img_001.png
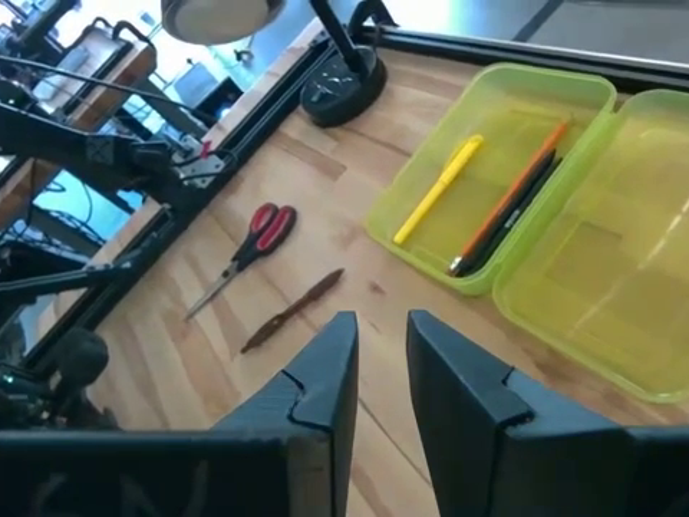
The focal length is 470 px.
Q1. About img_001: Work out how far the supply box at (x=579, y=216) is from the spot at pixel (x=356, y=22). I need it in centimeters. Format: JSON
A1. {"value_cm": 49.1}

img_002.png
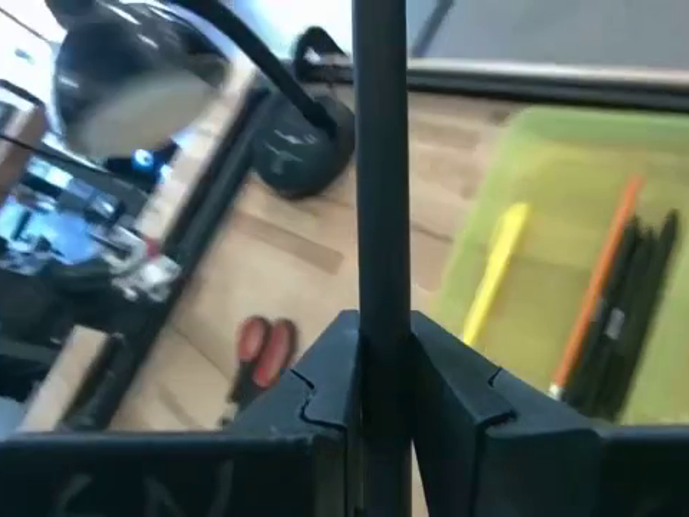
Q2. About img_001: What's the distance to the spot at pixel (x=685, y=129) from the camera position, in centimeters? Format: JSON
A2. {"value_cm": 35.8}

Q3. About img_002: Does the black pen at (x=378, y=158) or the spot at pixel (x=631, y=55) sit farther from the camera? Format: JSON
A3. {"value": "spot at pixel (x=631, y=55)"}

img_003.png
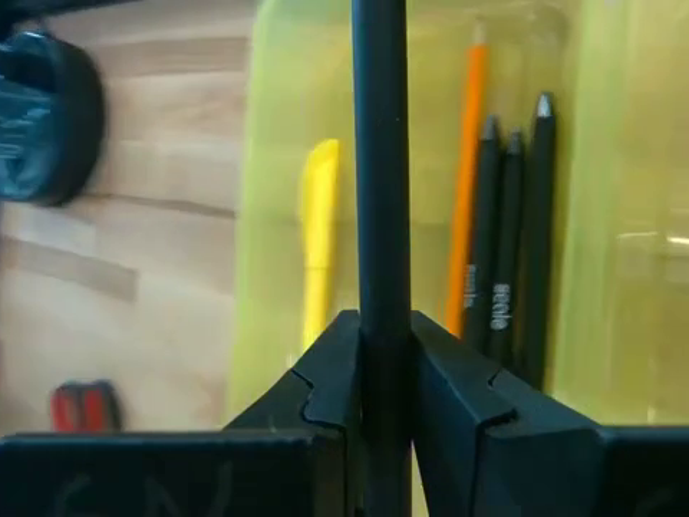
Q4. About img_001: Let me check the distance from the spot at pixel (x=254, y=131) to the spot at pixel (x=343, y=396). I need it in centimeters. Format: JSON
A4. {"value_cm": 69.6}

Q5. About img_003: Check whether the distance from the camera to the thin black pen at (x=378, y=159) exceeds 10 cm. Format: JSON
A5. {"value": false}

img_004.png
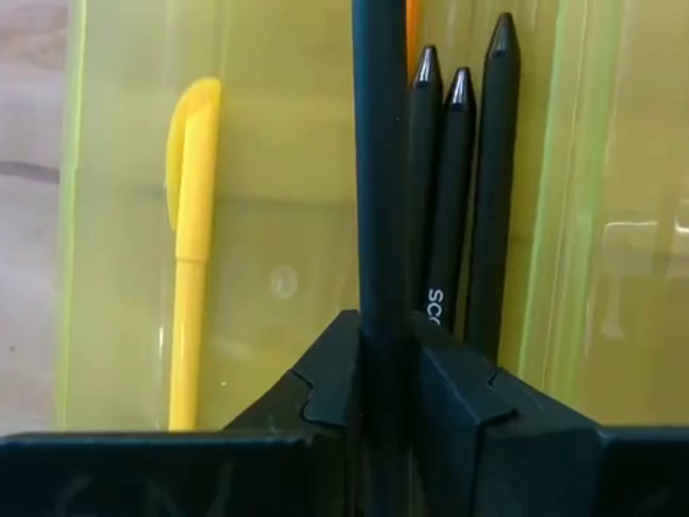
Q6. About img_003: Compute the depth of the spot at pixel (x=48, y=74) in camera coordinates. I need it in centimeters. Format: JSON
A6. {"value_cm": 32.9}

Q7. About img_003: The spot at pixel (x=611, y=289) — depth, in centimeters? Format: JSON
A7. {"value_cm": 17.3}

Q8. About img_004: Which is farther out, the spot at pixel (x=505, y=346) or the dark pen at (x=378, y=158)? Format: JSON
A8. {"value": "spot at pixel (x=505, y=346)"}

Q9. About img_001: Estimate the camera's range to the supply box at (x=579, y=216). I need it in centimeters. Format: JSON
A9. {"value_cm": 37.2}

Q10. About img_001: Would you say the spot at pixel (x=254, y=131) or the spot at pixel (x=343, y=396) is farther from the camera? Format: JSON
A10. {"value": "spot at pixel (x=254, y=131)"}

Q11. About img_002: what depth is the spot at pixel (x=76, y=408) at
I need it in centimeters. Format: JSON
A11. {"value_cm": 57.7}

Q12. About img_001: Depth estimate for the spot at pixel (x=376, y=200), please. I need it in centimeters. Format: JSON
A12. {"value_cm": 51.5}

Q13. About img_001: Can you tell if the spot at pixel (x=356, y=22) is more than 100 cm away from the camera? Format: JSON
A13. {"value": false}

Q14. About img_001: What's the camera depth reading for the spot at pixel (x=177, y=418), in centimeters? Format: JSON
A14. {"value_cm": 50.5}

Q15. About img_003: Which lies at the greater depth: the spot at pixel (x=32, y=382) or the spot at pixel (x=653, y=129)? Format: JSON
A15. {"value": "spot at pixel (x=32, y=382)"}

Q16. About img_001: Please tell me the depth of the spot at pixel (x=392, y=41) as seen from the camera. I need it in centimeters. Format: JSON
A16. {"value_cm": 64.9}

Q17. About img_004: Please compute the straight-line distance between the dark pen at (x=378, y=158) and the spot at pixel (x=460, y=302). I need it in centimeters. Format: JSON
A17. {"value_cm": 6.4}

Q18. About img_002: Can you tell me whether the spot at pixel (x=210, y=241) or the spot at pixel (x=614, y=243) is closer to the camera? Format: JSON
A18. {"value": "spot at pixel (x=614, y=243)"}

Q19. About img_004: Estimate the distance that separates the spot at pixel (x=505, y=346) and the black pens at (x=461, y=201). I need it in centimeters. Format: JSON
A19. {"value_cm": 4.3}

